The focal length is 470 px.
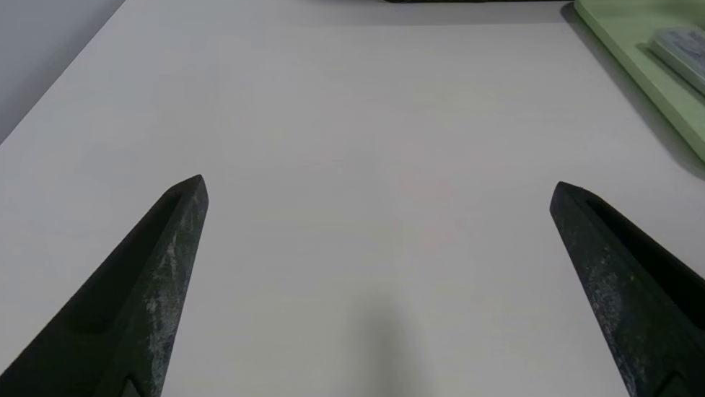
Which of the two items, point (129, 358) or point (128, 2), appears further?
point (128, 2)

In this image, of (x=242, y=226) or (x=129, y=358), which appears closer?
(x=129, y=358)

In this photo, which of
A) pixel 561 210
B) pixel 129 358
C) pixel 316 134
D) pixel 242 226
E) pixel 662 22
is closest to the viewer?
pixel 129 358

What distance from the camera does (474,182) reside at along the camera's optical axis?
261 mm

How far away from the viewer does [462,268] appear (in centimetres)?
21.9

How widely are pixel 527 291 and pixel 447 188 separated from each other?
0.07m

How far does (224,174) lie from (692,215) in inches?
9.96

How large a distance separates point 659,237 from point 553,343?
0.298ft

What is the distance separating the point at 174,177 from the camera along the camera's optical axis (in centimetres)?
27.0

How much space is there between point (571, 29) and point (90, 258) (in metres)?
0.40

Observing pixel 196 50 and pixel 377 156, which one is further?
pixel 196 50

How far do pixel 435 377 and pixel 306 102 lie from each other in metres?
0.21

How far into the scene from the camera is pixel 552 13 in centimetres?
42.1

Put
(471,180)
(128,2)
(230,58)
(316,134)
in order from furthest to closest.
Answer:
(128,2) > (230,58) > (316,134) > (471,180)

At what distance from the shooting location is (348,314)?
7.96 inches

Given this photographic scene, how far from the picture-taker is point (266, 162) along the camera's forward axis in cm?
27.8

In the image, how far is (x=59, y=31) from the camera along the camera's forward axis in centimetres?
38.1

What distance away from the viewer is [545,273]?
216 millimetres

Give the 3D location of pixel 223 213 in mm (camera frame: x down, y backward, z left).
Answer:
(8, -248, 69)

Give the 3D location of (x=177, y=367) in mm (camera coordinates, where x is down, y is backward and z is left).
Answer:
(69, -185, 71)

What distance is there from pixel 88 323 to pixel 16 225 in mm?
219

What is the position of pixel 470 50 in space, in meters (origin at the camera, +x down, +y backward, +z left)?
(-0.118, -0.373, -0.094)

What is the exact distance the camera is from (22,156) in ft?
0.94
